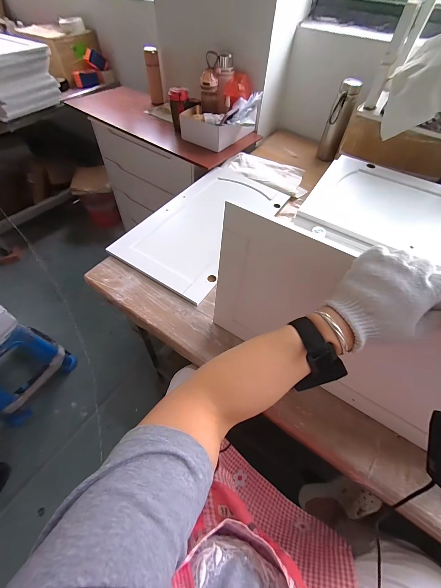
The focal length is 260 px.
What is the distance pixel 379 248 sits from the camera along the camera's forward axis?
0.31 m

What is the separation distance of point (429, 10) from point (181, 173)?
0.96 metres

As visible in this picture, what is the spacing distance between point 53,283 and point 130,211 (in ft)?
2.16

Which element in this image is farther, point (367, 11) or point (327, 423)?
point (367, 11)

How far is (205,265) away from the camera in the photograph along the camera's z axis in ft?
2.41

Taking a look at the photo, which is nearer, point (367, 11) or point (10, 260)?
point (367, 11)

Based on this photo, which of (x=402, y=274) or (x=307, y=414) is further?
(x=307, y=414)

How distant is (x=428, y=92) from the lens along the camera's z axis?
2.258ft

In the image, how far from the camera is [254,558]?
0.820ft

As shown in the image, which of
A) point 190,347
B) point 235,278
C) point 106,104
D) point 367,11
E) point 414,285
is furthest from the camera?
point 106,104

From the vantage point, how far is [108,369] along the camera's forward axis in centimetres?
132.3

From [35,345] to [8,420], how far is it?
0.33 m

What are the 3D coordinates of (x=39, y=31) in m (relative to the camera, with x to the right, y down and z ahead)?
(-1.145, -1.659, 1.614)

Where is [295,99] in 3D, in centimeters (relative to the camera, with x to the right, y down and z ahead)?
(35.2, -91.0, 119.3)

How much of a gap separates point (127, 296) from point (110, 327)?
2.834 ft

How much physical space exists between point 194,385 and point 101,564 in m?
0.15

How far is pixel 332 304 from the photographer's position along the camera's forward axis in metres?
0.32

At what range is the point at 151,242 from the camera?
0.79 metres

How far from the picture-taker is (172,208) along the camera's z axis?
2.853 ft

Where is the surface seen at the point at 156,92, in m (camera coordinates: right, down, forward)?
(-0.336, -1.051, 1.330)

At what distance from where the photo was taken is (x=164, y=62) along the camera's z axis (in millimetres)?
1245

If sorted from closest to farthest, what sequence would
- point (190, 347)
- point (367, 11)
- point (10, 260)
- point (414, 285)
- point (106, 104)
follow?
1. point (414, 285)
2. point (190, 347)
3. point (367, 11)
4. point (106, 104)
5. point (10, 260)

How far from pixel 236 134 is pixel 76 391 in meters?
1.42
